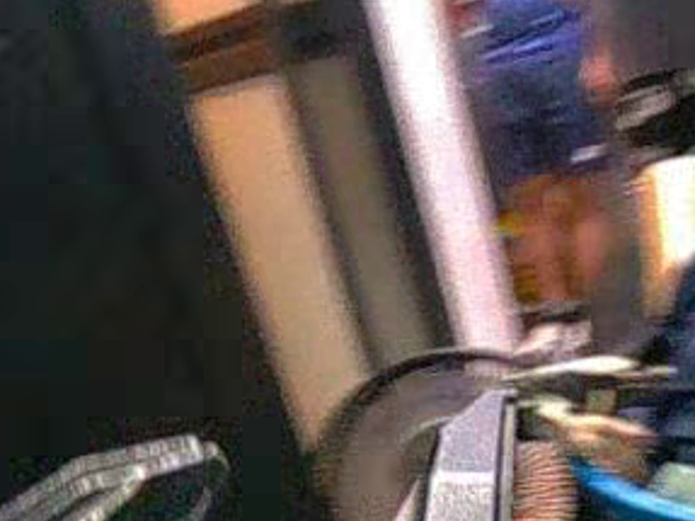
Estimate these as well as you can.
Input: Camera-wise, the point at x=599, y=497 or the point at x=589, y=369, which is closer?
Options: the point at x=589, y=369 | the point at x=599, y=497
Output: the point at x=599, y=497
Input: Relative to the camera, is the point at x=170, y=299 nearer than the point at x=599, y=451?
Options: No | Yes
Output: No
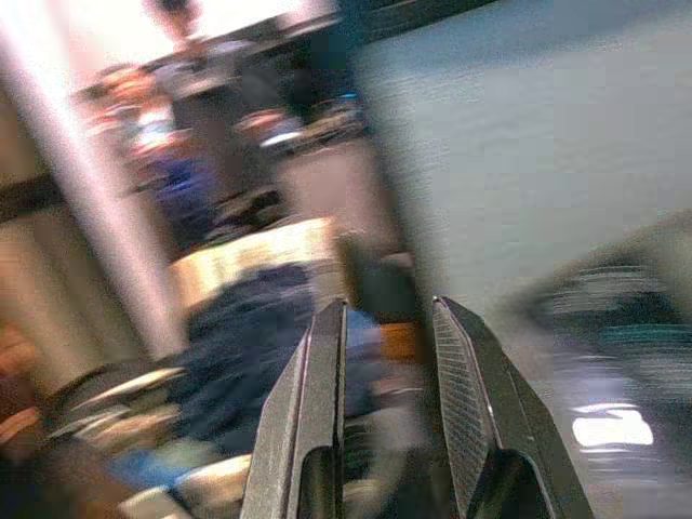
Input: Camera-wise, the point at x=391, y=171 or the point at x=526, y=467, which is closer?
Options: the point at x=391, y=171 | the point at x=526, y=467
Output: the point at x=526, y=467
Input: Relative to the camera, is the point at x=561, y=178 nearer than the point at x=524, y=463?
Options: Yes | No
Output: No
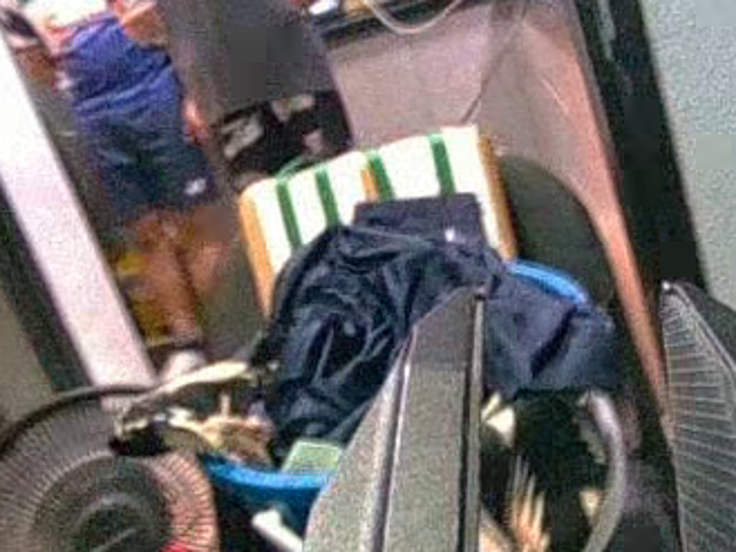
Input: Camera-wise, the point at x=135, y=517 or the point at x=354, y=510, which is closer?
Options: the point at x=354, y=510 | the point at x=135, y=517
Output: the point at x=354, y=510
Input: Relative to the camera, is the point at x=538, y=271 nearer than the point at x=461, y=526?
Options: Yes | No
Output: No
